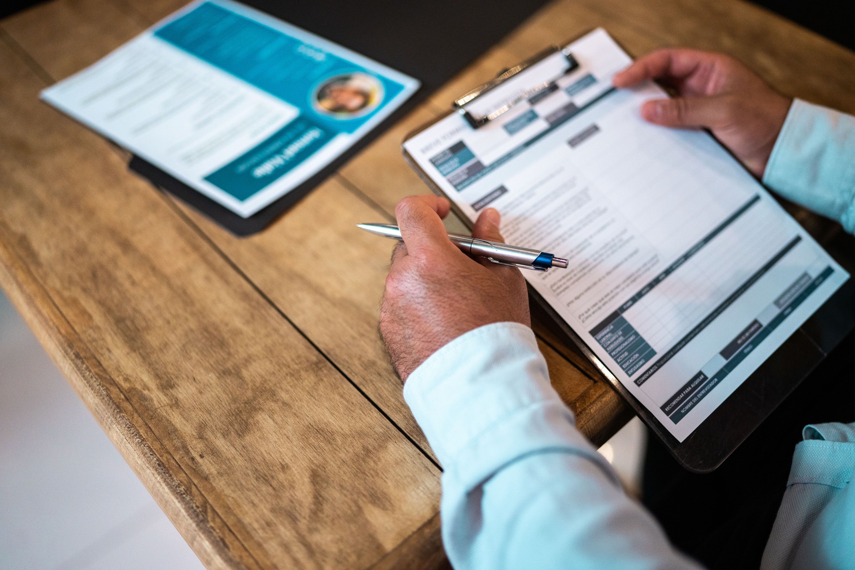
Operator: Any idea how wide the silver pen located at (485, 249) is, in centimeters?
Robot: 1.0 centimetres
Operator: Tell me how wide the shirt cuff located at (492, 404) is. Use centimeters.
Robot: 12.9 centimetres
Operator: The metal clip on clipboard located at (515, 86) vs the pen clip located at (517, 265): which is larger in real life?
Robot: the metal clip on clipboard
